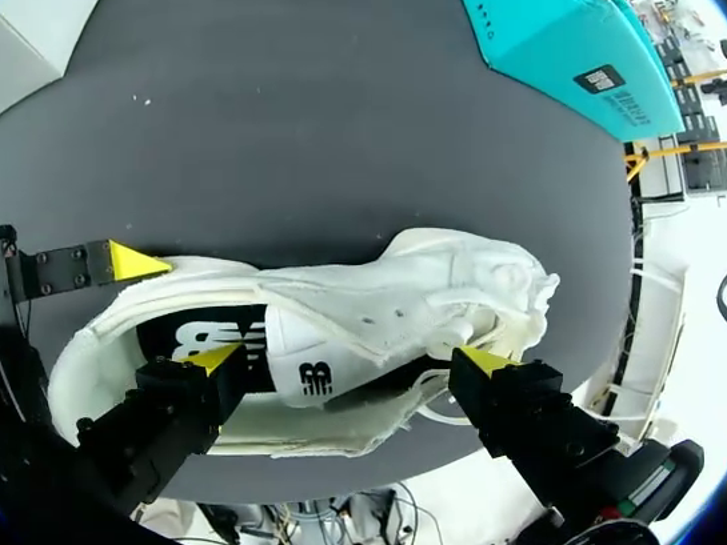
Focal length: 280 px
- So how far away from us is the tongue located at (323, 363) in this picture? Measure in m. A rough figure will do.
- 0.10 metres
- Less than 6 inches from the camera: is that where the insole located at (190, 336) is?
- yes
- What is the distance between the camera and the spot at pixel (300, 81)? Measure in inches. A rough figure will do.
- 6 inches
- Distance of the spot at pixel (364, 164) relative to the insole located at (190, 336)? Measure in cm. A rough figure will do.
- 15 centimetres
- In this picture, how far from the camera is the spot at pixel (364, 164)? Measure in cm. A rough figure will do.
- 18 centimetres
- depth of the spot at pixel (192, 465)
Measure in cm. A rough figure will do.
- 17 centimetres
